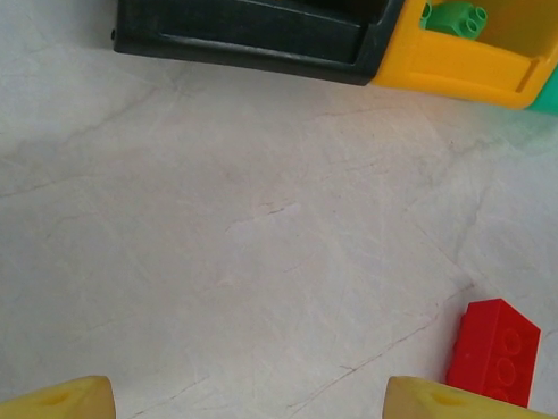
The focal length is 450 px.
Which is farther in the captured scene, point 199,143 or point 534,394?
point 534,394

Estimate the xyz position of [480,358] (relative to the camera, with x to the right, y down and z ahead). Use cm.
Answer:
(9.5, 7.1, 21.4)

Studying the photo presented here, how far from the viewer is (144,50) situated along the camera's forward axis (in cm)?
16.7

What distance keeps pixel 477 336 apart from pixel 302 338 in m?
0.092

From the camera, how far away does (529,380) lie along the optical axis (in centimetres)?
21.9

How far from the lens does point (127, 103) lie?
0.187 metres

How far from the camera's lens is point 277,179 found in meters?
0.213

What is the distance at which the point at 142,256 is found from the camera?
170mm

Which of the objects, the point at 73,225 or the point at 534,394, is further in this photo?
the point at 534,394

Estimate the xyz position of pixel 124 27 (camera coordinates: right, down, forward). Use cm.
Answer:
(-5.5, -6.5, 15.9)

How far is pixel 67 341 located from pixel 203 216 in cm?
7.2

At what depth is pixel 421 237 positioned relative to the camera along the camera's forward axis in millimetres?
247

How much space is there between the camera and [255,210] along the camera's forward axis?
0.662 feet

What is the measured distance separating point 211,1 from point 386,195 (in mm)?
132

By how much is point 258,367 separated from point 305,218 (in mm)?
72

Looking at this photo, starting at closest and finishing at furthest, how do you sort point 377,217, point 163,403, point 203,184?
1. point 163,403
2. point 203,184
3. point 377,217

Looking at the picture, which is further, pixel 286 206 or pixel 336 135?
pixel 336 135

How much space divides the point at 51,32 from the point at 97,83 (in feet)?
0.090

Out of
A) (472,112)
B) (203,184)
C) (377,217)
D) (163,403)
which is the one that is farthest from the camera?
(472,112)

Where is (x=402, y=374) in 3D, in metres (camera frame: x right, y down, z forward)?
(0.059, 0.079, 0.214)

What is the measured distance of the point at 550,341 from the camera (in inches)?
10.77

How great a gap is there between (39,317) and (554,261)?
0.992ft

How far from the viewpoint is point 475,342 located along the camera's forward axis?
222 mm
